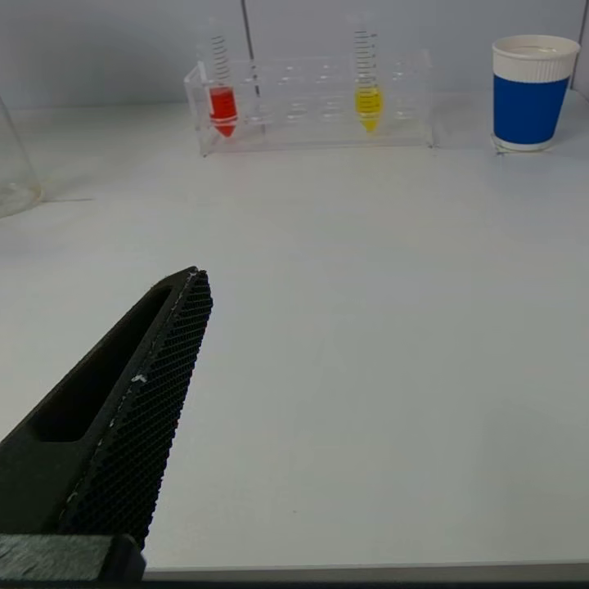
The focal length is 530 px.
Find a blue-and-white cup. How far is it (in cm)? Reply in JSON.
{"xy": [535, 58], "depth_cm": 45.5}
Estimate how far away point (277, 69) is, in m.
0.660
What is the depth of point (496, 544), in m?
0.217
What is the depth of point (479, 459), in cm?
24.9
